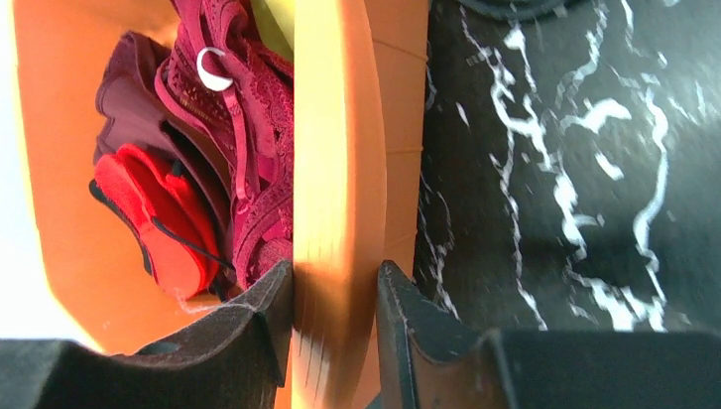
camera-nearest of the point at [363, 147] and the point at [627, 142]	The point at [363, 147].
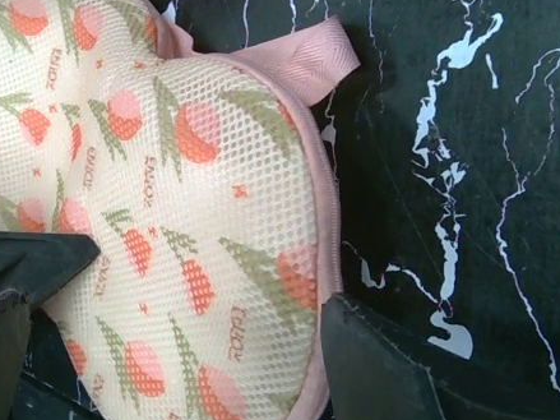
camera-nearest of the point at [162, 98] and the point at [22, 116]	The point at [162, 98].
